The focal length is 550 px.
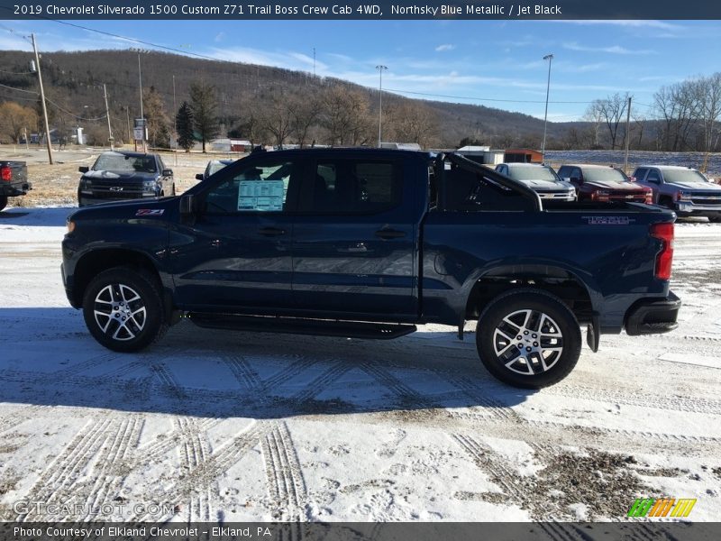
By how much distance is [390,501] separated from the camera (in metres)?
2.98

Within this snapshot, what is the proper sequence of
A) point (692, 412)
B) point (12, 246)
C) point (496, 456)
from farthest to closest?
point (12, 246) > point (692, 412) > point (496, 456)

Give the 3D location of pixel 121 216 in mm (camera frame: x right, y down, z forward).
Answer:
(-2231, -500, 5105)

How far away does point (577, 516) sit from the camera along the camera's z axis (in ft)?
9.51

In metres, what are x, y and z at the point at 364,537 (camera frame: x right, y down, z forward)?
(0.02, 1.32, 2.70)

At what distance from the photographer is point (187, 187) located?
2603 centimetres

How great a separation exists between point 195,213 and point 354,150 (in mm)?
1553

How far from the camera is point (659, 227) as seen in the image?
4.21 m

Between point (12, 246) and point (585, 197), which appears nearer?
point (12, 246)

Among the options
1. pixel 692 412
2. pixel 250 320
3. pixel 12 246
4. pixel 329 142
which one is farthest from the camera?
pixel 329 142

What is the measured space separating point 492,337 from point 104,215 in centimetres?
370

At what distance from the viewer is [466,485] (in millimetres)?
3156

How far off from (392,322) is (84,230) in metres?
3.04

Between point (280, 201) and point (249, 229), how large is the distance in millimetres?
373

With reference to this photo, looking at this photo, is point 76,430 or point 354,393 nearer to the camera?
point 76,430

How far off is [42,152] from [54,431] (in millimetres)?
82847

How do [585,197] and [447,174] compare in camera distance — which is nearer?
[447,174]

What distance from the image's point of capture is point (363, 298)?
15.4ft

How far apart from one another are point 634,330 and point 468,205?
1674mm

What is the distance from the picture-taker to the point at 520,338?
4.43m

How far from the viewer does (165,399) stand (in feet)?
13.9

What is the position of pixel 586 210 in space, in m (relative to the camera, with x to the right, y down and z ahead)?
(1.97, -0.52, 4.79)

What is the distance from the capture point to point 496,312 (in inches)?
174
